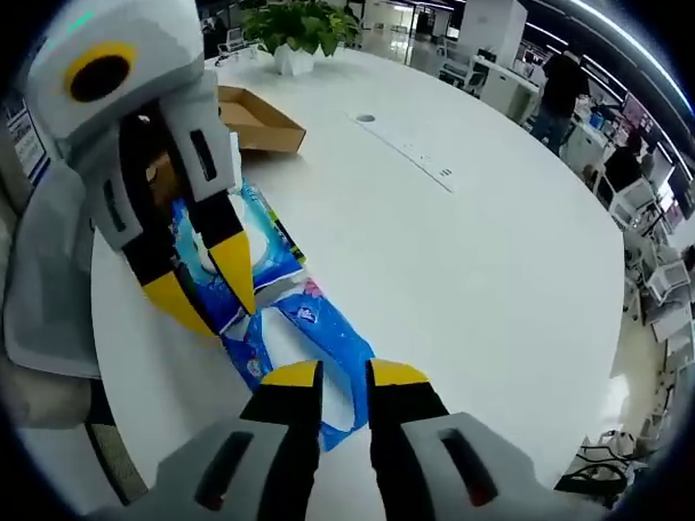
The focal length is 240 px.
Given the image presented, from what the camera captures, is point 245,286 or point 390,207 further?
point 390,207

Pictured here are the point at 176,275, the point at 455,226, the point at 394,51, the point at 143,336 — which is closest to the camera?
the point at 176,275

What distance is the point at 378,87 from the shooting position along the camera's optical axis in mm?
572

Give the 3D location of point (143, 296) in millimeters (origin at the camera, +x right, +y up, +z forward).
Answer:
(-251, -46, 215)

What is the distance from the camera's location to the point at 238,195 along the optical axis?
0.849ft

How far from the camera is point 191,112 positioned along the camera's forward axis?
7.8 cm

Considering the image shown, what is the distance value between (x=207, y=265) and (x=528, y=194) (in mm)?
542

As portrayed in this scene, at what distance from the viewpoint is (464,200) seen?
0.331 metres

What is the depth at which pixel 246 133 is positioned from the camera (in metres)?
0.252

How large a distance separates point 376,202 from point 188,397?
320 millimetres

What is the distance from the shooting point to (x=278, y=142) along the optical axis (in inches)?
11.78

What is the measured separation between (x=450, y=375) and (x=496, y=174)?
15.15 inches

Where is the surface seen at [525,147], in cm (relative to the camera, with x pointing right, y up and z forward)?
(50.7, 31.5, 48.8)

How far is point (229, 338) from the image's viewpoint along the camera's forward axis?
17.8 cm

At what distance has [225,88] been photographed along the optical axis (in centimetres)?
39.0

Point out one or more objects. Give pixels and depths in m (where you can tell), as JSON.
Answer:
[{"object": "potted plant", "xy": [296, 26]}, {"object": "cable slot strip", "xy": [416, 158]}, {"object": "white label", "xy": [262, 240], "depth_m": 0.228}, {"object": "open cardboard shoe box", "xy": [256, 117], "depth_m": 0.395}]

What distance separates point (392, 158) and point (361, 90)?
0.346 metres

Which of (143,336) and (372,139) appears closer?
(143,336)
